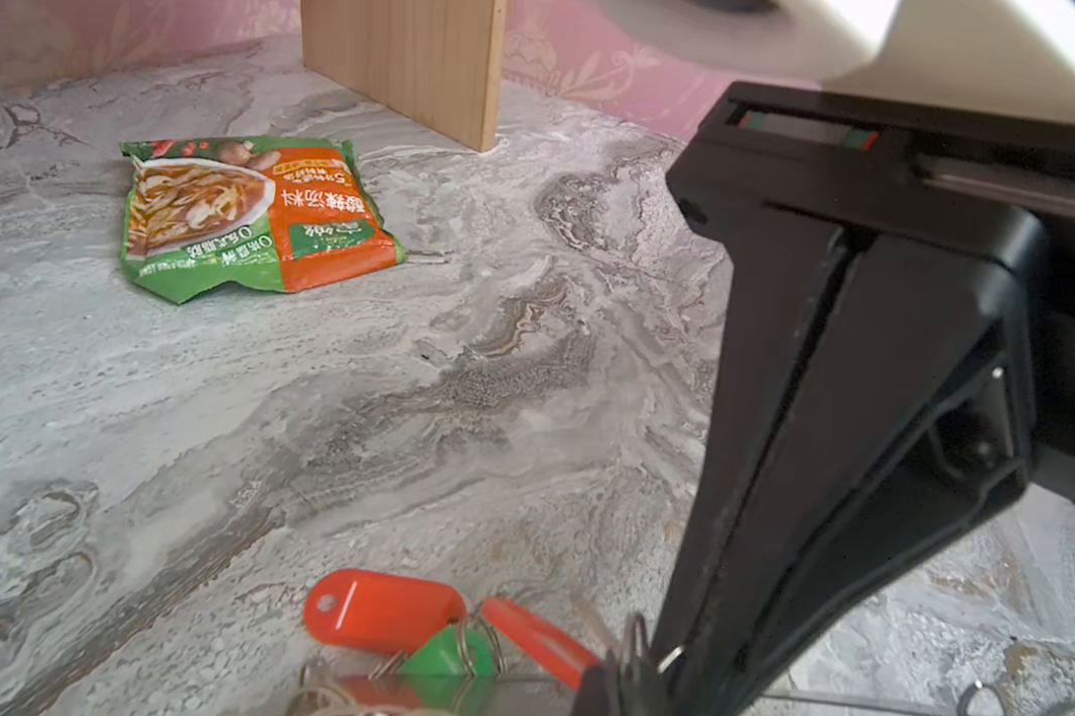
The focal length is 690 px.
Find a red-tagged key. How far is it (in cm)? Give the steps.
Pixel: (384, 614)
Edge pixels: (307, 602), (449, 624)
Apparent size = √((449 - 307)² + (624 - 602)²) = 144 px
Actual size ≈ 4.5 cm
Distance = focal length × actual size / apparent size = 690 × 4.5 / 144 = 21.6 cm
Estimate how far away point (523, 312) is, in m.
0.362
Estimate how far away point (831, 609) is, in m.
0.122
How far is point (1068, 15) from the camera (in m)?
0.085
